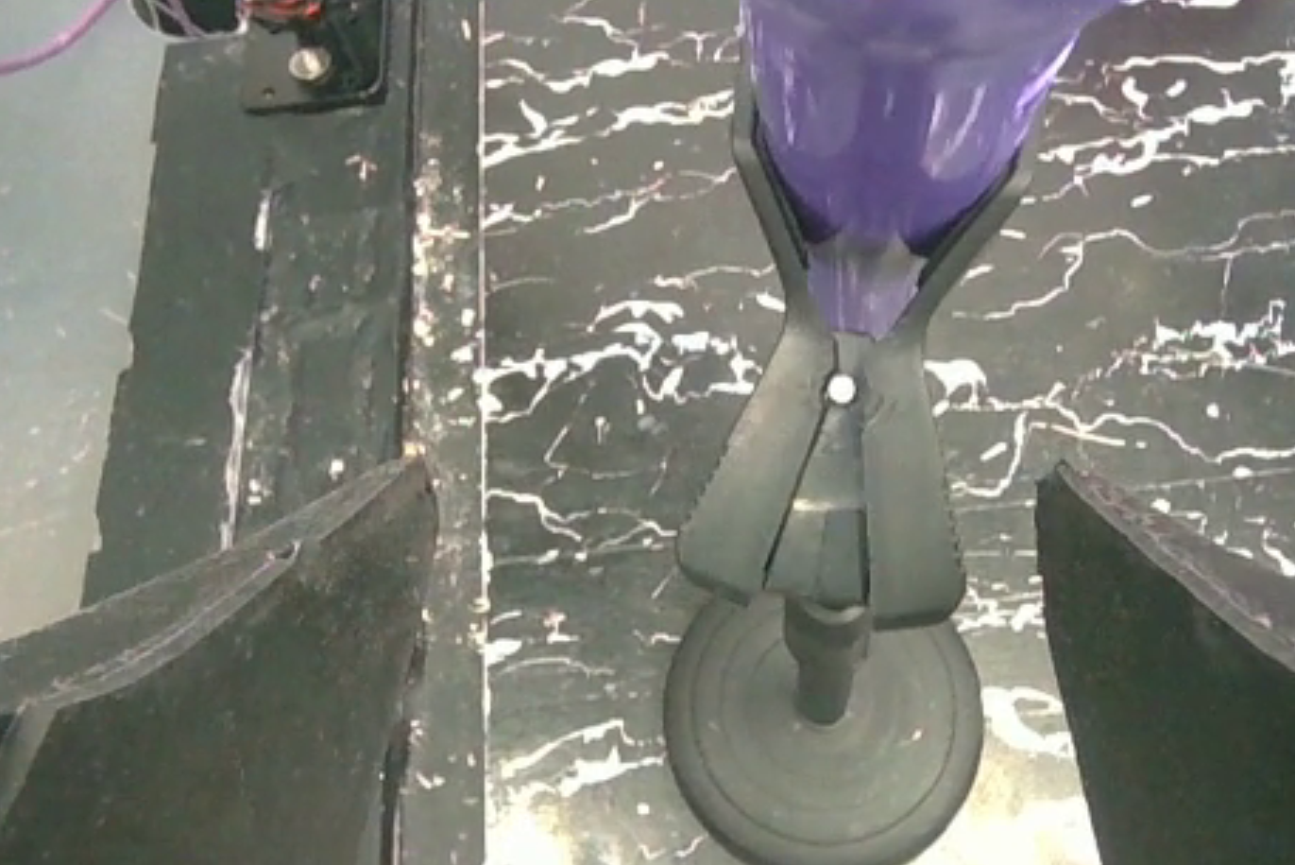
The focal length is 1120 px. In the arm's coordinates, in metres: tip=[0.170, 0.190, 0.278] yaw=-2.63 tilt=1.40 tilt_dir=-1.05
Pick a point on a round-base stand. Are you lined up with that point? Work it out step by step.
Round-base stand: pixel (817, 801)
Where the gripper would land if lowered straight down: (730, 490)
Offset right in the picture ≈ 0.020 m
Offset up in the picture ≈ 0.000 m
Picture right, in the arm's axes = (cos(yaw), sin(yaw)) = (cos(-2.63), sin(-2.63)) = (-0.872, -0.490)
Picture up, in the arm's axes = (-sin(yaw), cos(yaw)) = (0.490, -0.872)
Move = offset right × picture right + offset up × picture up = 0.020 × (-0.872, -0.490) + 0.000 × (0.490, -0.872) = (-0.017, -0.010) m
Target = tip + move = (0.170, 0.190) + (-0.017, -0.010) = (0.153, 0.180) m
Length of the move = √((-0.017)² + (-0.010)²) = 0.01972 m
Lined up (within 0.02 m)? 0.01972 < 0.02, so yes
